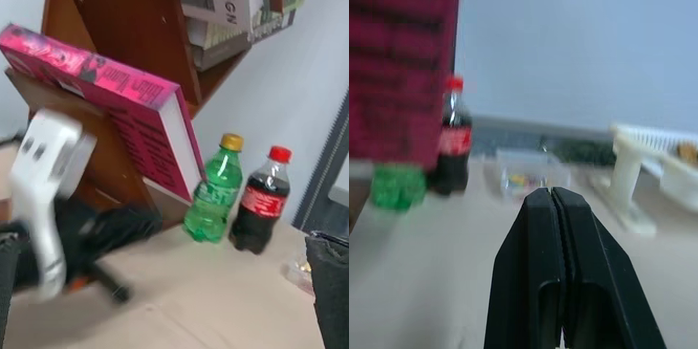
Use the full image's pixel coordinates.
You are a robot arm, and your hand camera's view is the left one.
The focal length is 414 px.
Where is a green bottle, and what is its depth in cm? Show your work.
Pixel: (210, 203)
Endpoints: (199, 241), (235, 136)
Span in pixels = sqrt((235 - 199)^2 + (241 - 136)^2) = 111 px
Physical span: about 15.6 cm
Depth = focal length * physical span / span in pixels = 414 * 15.6 / 111 = 58.2 cm
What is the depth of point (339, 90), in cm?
78.4
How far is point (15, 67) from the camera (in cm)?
50.8
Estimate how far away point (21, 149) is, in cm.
29.6
